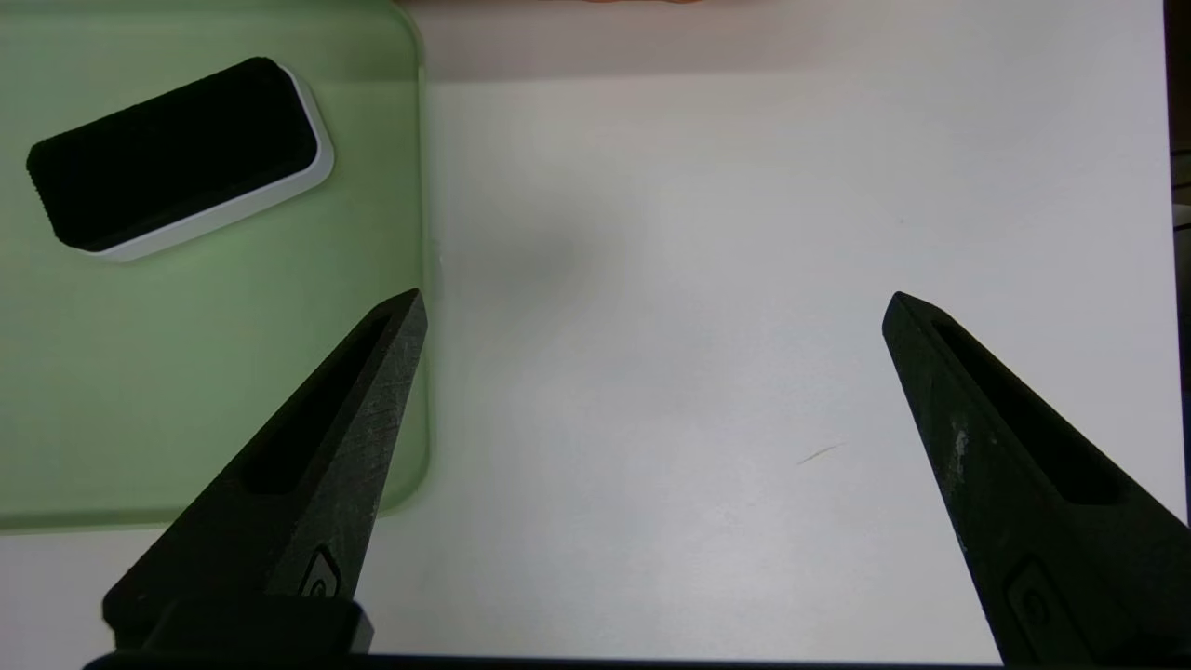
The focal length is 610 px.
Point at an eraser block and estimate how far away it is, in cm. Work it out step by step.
Pixel: (177, 153)
Endpoints: (49, 217), (318, 111)
Apparent span = √((318 - 49)² + (217 - 111)²) = 289 px
True span ≈ 13.3 cm
Depth = focal length × true span / apparent span = 610 × 13.3 / 289 = 28.1 cm
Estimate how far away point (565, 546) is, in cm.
31.2
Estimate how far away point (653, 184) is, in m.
0.322
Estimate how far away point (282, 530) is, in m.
0.067
